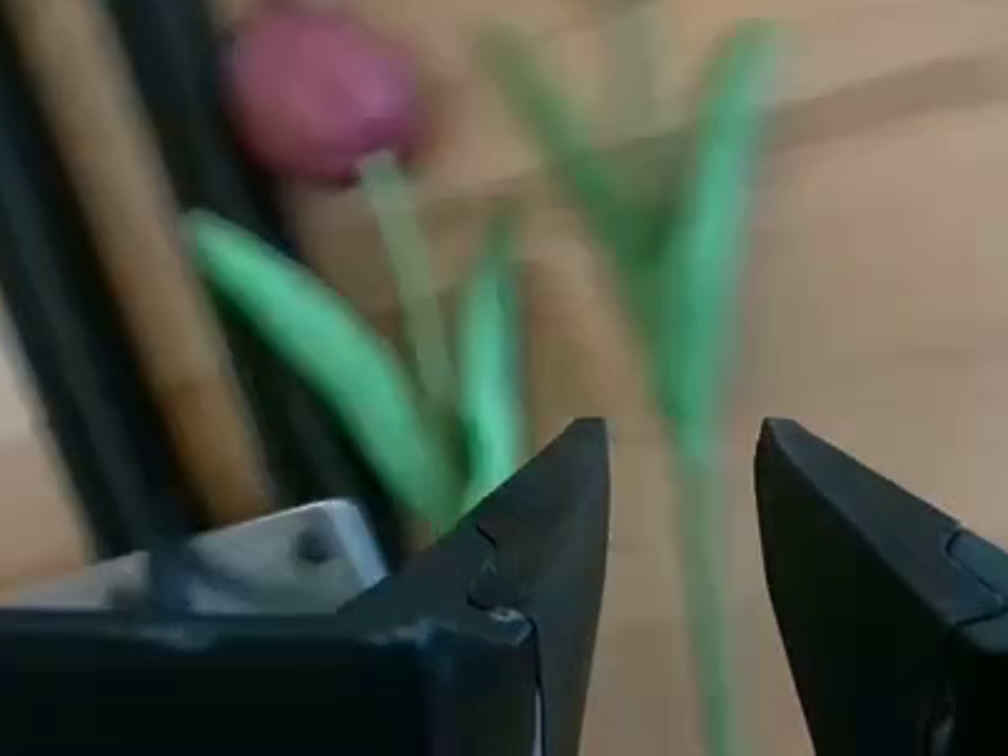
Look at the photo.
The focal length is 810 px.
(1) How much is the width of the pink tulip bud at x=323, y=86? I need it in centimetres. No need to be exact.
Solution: 5 cm
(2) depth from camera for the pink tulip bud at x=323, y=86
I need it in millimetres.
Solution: 202 mm
